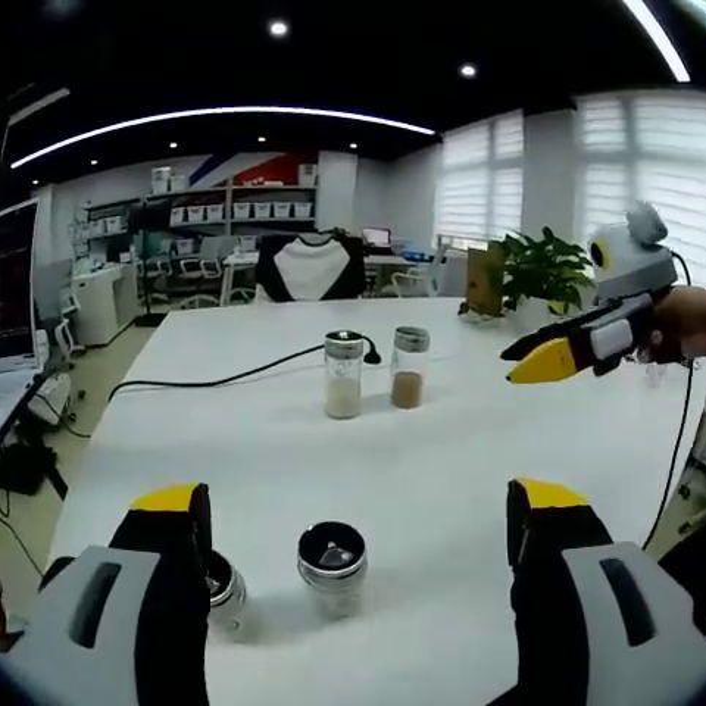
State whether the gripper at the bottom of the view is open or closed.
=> Open
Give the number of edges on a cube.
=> Twelve edges
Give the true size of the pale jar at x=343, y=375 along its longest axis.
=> 12.9cm
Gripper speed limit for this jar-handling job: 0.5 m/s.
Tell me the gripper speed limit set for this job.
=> The gripper speed limit is 0.5 m/s.
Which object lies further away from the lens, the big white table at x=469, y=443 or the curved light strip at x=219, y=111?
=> the curved light strip
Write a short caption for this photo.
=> Gripper facing jars on a white table
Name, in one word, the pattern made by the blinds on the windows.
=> Stripes
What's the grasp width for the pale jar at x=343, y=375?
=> 5.2cm
